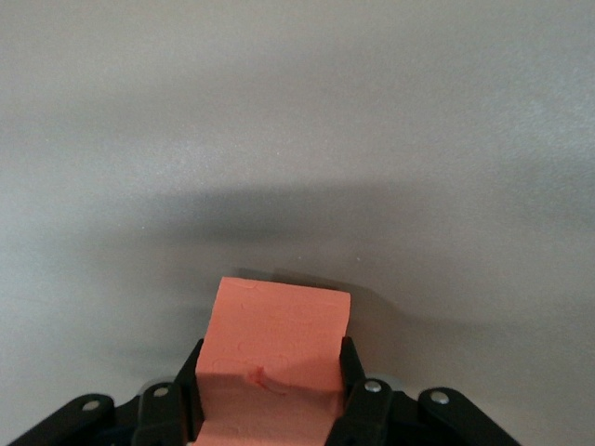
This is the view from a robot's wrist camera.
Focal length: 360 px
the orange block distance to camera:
14 cm
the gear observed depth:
Not in the image
